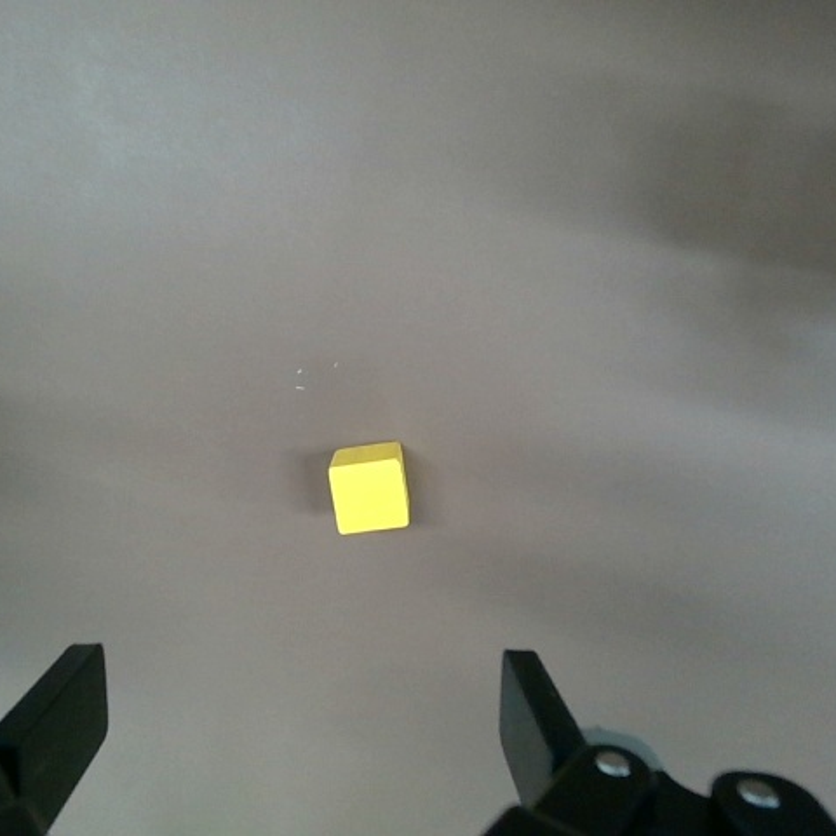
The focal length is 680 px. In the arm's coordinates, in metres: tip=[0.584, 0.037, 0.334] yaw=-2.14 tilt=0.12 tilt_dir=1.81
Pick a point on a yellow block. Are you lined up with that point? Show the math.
Yellow block: pixel (368, 474)
Where the gripper would land: (372, 410)
Gap right in the picture ~ 0.000 m
Gap up in the picture ~ -0.035 m
Picture right, in the arm's axes = (cos(yaw), sin(yaw)) = (cos(-2.14), sin(-2.14)) = (-0.539, -0.842)
Picture up, in the arm's axes = (-sin(yaw), cos(yaw)) = (0.842, -0.539)
Move = gap right * picture right + gap up * picture up = 0.000 * (-0.539, -0.842) + (-0.035) * (0.842, -0.539) = (-0.029, 0.019) m
New position = tip + move = (0.584, 0.037) + (-0.029, 0.019) = (0.555, 0.056) m
Distance to move = sqrt((-0.029)**2 + 0.019**2) = 0.035 m
Lined up (within 0.02 m)? 0.035 >= 0.02, so no
